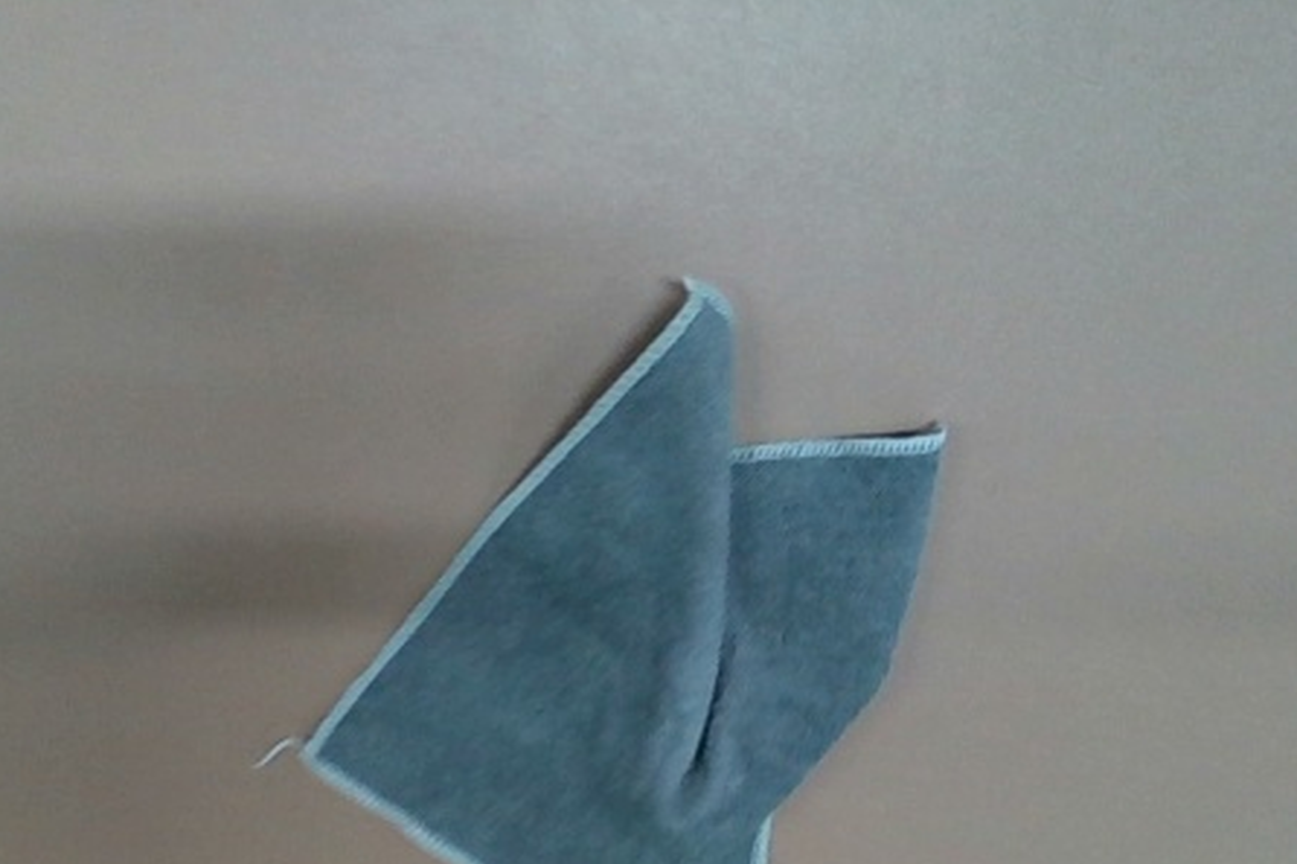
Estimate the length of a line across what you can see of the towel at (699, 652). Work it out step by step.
Physical span ≈ 15.8 cm
Opposite edges: (497, 507), (830, 747)
Apparent span = √((830 - 497)² + (747 - 507)²) = 410 px
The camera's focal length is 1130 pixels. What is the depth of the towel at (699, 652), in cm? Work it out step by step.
Distance = focal length × physical span / apparent span = 1130 × 15.8 / 410 = 43.5 cm
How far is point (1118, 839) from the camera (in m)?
0.458
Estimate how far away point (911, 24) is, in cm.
34.2
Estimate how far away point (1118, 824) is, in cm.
45.5
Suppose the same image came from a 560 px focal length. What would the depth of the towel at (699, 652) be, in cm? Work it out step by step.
Distance = focal length × physical span / apparent span = 560 × 15.8 / 410 = 21.6 cm
